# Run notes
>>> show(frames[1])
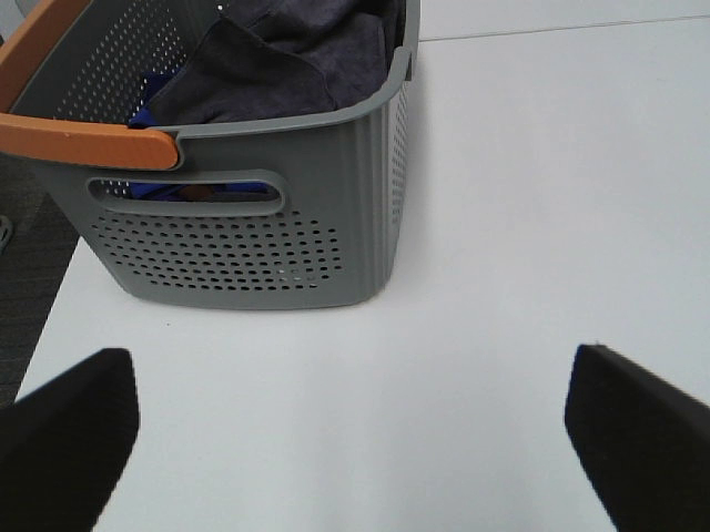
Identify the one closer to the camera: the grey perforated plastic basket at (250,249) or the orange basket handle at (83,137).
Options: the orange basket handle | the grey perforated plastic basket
the orange basket handle
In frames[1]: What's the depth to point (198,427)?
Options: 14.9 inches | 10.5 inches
14.9 inches
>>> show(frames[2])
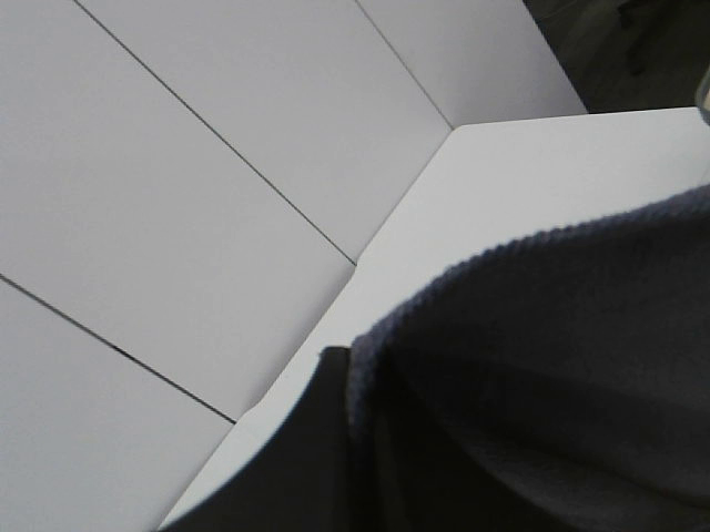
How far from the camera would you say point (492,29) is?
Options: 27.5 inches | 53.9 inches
53.9 inches
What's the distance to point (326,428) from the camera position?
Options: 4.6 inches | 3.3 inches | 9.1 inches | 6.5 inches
3.3 inches
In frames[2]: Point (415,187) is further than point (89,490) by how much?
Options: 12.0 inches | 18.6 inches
12.0 inches
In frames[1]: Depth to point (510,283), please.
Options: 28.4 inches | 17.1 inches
17.1 inches
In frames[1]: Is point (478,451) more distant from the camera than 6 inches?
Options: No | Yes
Yes
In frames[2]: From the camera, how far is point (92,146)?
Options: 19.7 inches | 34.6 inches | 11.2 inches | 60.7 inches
34.6 inches
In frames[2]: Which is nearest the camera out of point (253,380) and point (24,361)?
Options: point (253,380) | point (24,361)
point (24,361)
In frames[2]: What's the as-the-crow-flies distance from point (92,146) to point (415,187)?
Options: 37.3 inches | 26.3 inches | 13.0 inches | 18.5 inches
26.3 inches
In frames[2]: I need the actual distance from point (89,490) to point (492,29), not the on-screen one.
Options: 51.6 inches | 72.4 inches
51.6 inches
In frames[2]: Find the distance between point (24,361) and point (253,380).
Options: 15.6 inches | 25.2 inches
15.6 inches
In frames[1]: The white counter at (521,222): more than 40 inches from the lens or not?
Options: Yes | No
No
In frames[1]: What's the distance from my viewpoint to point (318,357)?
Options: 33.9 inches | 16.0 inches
16.0 inches
